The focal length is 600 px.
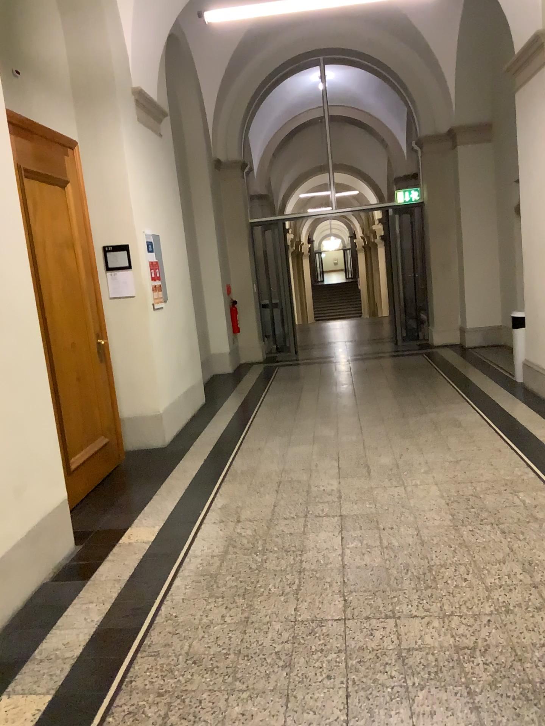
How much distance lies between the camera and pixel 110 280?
16.0 ft

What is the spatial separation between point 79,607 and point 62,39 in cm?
409

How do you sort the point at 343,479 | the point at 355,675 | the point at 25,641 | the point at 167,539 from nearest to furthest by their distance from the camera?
the point at 355,675
the point at 25,641
the point at 167,539
the point at 343,479

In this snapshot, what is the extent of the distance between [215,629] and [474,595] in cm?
107

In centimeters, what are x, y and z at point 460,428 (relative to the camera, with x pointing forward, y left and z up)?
(480, -150, -58)

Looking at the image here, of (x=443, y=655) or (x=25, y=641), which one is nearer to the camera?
(x=443, y=655)

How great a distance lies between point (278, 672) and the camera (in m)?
2.16

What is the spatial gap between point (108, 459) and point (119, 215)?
1970 mm

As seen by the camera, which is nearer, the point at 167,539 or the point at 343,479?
the point at 167,539

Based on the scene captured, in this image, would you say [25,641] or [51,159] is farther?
[51,159]

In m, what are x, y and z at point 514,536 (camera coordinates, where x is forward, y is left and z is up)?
(2.94, -1.18, -0.88)

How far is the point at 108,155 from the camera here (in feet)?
16.4

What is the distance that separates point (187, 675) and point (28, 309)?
6.09 feet

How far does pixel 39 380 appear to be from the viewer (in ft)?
9.89

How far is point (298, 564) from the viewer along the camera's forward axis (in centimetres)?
290

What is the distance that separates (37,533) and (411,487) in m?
2.14

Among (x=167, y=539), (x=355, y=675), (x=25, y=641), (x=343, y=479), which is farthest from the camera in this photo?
(x=343, y=479)

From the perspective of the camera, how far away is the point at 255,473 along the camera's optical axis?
13.9ft

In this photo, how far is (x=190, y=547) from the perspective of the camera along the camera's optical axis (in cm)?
319

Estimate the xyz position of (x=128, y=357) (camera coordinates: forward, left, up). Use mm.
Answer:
(4984, 1184, -19)

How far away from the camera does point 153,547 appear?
3.24 m

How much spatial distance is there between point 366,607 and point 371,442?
2244 mm

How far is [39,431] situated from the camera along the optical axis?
303 cm
